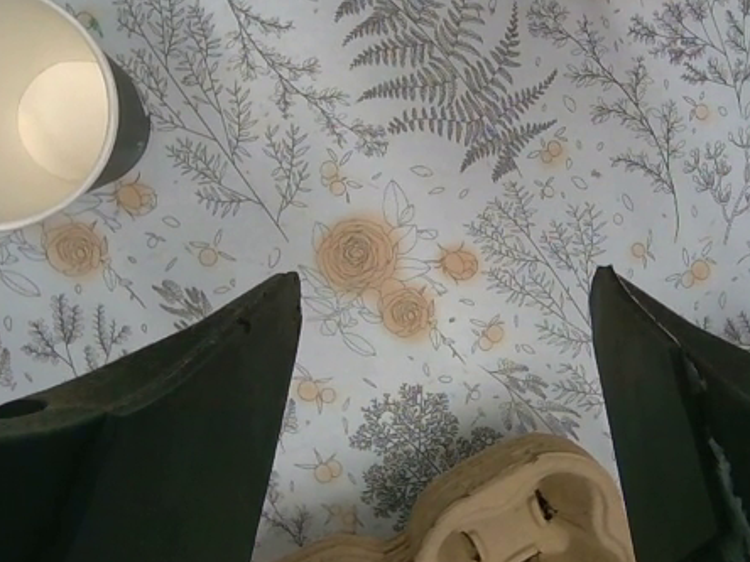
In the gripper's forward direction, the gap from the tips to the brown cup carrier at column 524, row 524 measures 1.5 centimeters.
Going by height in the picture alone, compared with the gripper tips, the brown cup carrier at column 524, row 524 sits lower.
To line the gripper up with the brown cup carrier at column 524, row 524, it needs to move 4.1 centimeters to the right.
